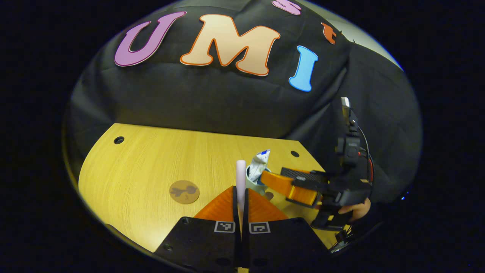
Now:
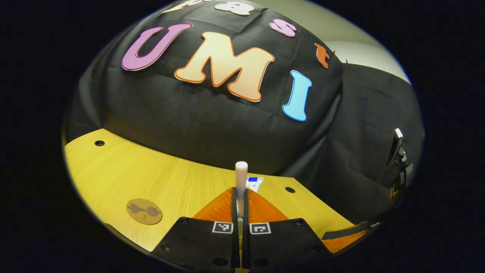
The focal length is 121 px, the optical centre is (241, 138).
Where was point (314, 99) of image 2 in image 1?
[320, 71]
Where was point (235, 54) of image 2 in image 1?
[239, 34]
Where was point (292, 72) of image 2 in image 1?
[299, 47]
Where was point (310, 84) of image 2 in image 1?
[316, 58]
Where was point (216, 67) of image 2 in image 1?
[221, 48]
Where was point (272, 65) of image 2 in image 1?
[278, 41]
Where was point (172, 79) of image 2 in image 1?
[178, 65]
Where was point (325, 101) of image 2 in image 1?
[330, 74]
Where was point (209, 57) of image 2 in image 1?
[213, 40]
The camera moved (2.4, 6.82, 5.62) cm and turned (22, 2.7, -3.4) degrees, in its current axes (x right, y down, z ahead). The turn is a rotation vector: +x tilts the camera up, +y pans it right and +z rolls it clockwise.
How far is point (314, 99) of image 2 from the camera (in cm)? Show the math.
Same point in image 1: (320, 71)
Lens distortion: too large to triangulate
Depth by eye ≈ 58.4 cm
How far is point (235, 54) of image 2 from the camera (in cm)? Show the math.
Same point in image 1: (239, 34)
Lens distortion: too large to triangulate
Depth by eye ≈ 38.2 cm
